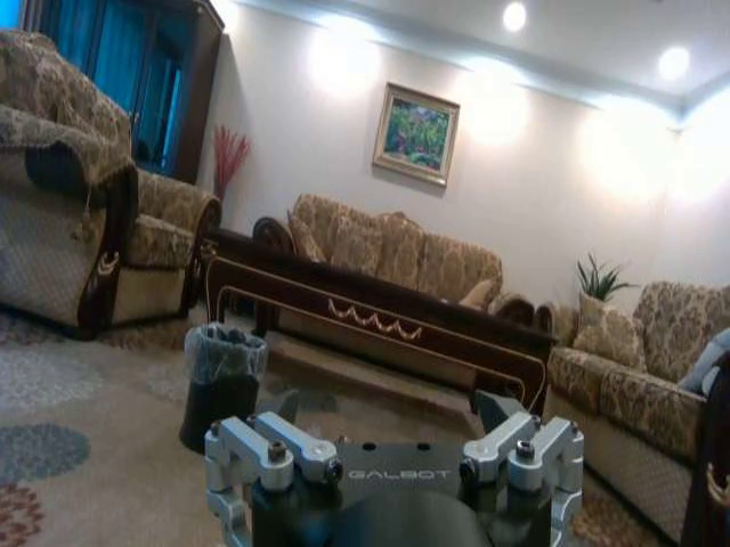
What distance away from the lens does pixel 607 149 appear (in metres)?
3.693

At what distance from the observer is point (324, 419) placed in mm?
1601

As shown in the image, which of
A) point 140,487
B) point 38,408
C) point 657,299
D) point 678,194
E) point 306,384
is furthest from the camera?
point 678,194

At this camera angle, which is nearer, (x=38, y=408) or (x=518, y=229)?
(x=38, y=408)

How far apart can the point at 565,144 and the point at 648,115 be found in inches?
33.46

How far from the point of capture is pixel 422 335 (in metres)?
1.731

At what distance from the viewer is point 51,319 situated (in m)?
1.640

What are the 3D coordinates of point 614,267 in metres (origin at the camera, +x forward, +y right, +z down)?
(3.661, 2.439, -0.092)

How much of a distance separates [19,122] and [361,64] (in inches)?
115.43

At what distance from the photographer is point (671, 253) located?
3.447 metres

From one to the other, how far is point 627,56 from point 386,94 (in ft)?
7.290

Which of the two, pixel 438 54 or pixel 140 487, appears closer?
pixel 140 487

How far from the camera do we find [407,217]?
3.756 metres

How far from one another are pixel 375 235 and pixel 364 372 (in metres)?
1.160

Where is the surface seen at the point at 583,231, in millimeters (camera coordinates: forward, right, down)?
(3686, 2144, -358)

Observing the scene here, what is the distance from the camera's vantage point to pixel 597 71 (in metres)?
3.609

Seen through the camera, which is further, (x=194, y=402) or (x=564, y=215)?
(x=564, y=215)

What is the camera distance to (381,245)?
3.480m

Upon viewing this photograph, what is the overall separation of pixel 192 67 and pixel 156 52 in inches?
16.50

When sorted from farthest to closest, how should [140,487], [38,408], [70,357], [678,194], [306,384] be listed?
[678,194], [306,384], [70,357], [38,408], [140,487]

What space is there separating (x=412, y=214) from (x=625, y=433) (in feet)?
8.065

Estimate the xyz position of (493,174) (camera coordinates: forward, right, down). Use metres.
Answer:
(3.738, 1.256, -0.796)

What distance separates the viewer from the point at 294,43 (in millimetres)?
3833
